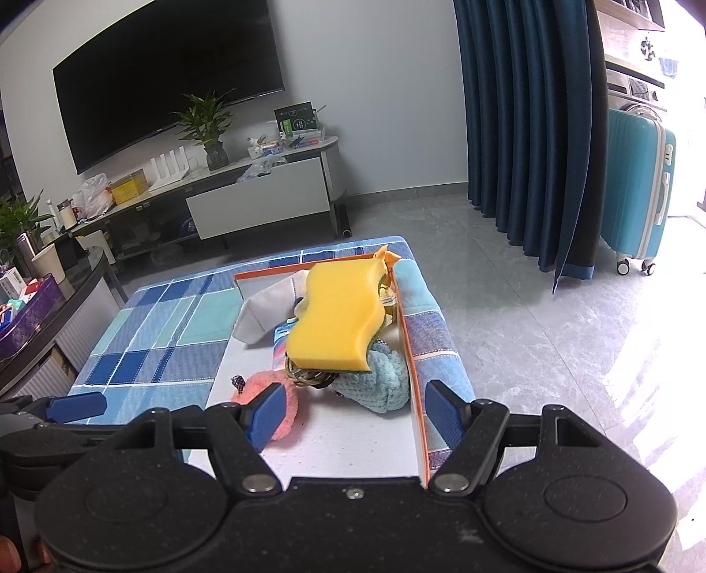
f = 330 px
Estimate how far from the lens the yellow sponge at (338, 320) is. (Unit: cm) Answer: 26.1 cm or so.
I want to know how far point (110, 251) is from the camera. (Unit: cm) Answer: 141.4 cm, roughly.
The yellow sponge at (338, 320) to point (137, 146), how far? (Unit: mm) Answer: Best guess: 1928 mm.
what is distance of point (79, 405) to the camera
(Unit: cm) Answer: About 16.0 cm.
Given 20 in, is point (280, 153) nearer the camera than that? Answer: no
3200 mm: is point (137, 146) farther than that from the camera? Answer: no
